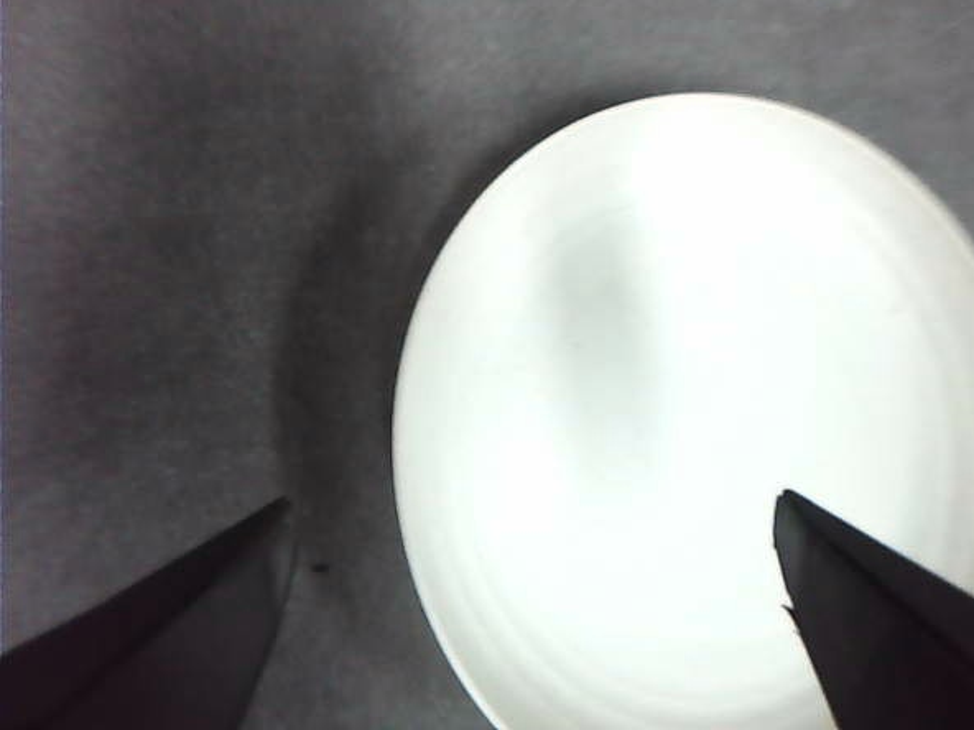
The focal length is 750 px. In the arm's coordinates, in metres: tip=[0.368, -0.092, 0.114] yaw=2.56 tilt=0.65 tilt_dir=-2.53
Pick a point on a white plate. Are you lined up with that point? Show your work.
White plate: at (703, 306)
Spot straight below the gripper: (463, 517)
Error right in the picture ≈ 0.078 m
Error up in the picture ≈ 0.064 m
Picture right, in the arm's axes = (cos(yaw), sin(yaw)) = (cos(2.56), sin(2.56)) = (-0.836, 0.549)
Picture up, in the arm's axes = (-sin(yaw), cos(yaw)) = (-0.549, -0.836)
Move = error right × picture right + error up × picture up = 0.078 × (-0.836, 0.549) + 0.064 × (-0.549, -0.836) = (-0.100, -0.011) m
New position = tip + move = (0.368, -0.092) + (-0.100, -0.011) = (0.268, -0.103) m
Distance to move = √((-0.100)² + (-0.011)²) = 0.101 m
Lined up (within 0.02 m)? 0.101 ≥ 0.02, so no
